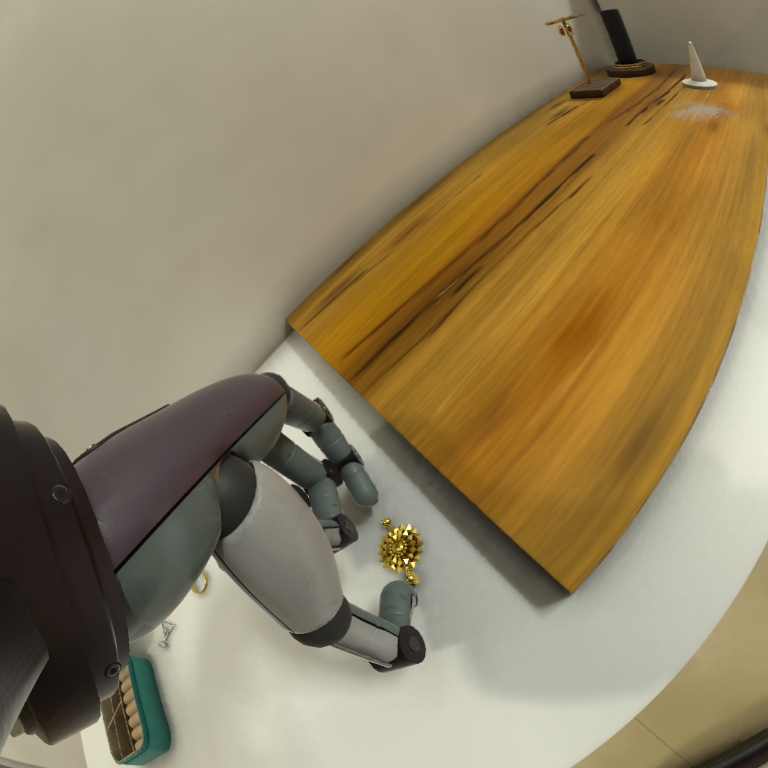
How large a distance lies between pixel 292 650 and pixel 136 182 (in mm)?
387

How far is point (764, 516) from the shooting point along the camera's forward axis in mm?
79

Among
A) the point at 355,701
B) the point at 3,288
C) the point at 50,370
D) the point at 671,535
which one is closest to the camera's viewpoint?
the point at 671,535

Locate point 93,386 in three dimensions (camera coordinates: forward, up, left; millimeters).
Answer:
(284, -3, 303)

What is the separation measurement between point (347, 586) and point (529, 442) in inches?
4.85

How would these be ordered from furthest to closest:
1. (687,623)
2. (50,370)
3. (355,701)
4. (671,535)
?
(50,370) → (355,701) → (671,535) → (687,623)

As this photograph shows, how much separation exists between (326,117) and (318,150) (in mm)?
39

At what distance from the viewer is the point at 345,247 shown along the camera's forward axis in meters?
0.372

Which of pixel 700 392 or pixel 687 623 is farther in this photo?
pixel 700 392

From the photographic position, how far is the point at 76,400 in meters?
0.277

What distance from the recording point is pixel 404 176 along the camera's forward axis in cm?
36.6

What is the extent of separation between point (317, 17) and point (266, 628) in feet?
1.776

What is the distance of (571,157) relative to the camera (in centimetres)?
26.9

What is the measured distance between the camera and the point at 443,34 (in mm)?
289

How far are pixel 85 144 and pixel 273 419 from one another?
33.6cm

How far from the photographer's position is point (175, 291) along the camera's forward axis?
298mm

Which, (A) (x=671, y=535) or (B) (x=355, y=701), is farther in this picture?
(B) (x=355, y=701)

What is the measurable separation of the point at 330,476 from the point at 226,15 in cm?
42.3

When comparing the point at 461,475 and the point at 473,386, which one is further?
the point at 473,386

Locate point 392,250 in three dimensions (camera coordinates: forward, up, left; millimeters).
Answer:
(330, 130, -8)

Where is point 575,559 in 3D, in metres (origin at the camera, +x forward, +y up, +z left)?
(0.110, -0.067, -0.073)

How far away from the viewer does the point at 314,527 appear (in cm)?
8.7

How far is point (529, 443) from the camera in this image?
0.150 meters
